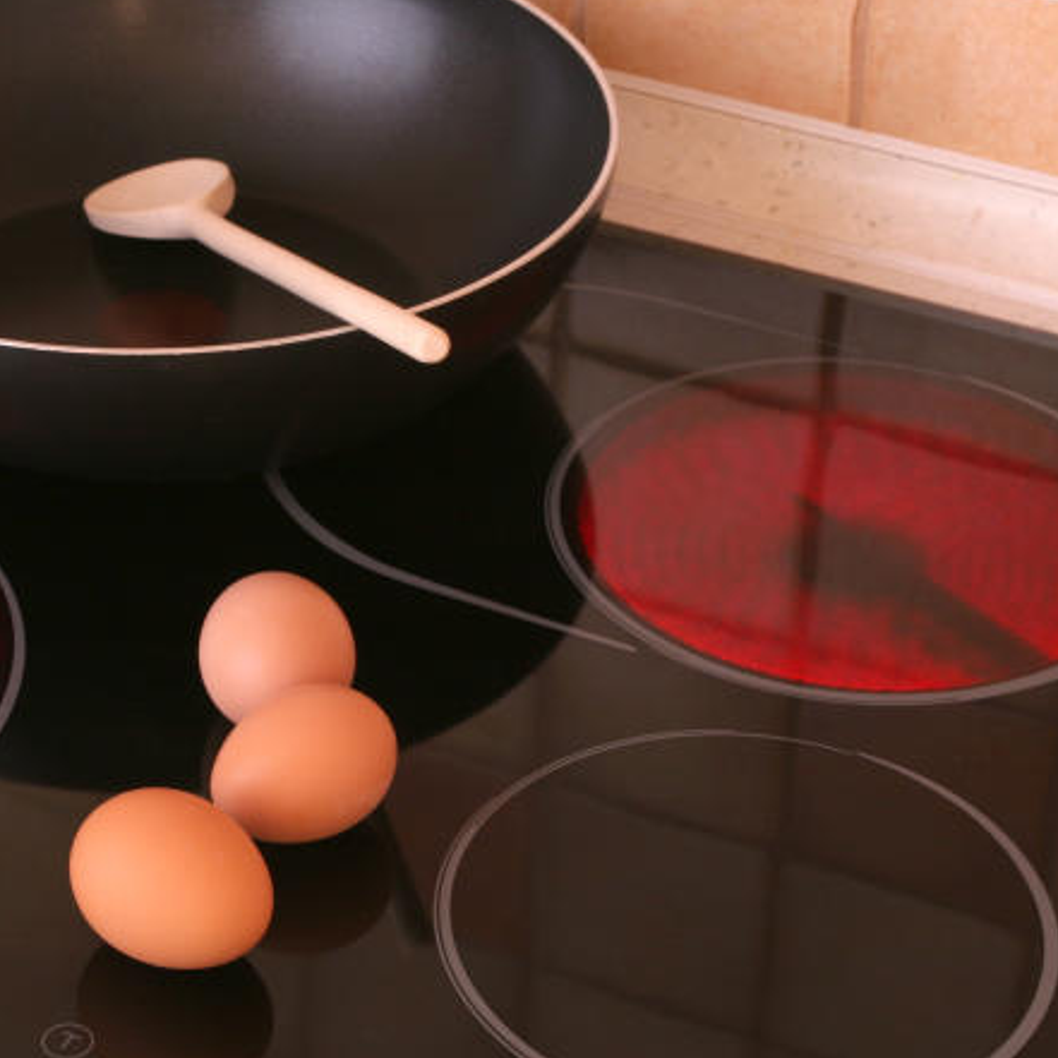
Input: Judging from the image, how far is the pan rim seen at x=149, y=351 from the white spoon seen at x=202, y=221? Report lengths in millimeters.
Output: 172 millimetres
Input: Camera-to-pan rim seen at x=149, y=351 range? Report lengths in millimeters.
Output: 1016 millimetres
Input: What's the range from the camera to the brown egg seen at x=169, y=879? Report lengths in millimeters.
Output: 933 millimetres
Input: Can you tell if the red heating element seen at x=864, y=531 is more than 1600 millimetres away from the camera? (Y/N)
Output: N
